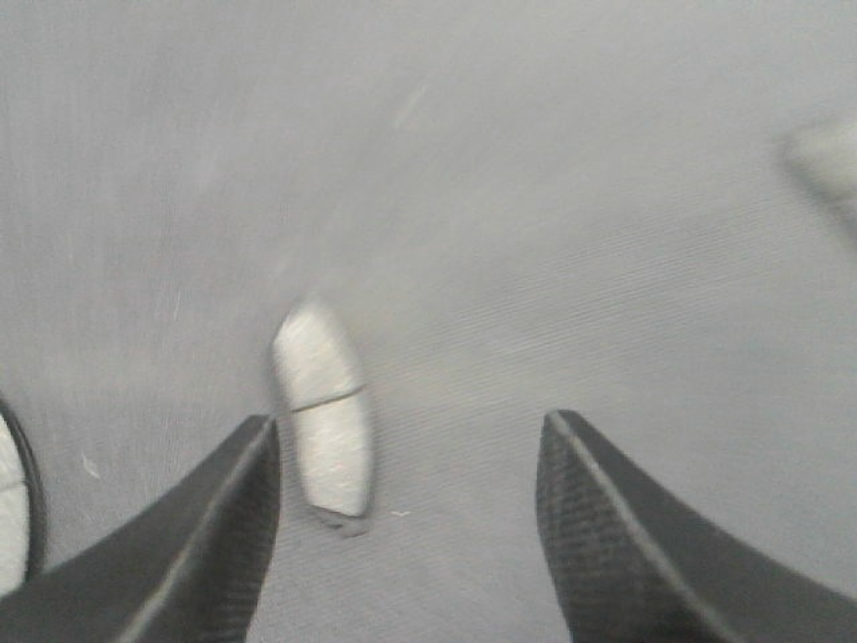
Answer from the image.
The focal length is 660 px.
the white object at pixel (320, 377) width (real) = 1.6 inches.
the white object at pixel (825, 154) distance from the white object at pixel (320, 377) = 14.1 inches.
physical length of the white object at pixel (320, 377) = 4.6 inches.
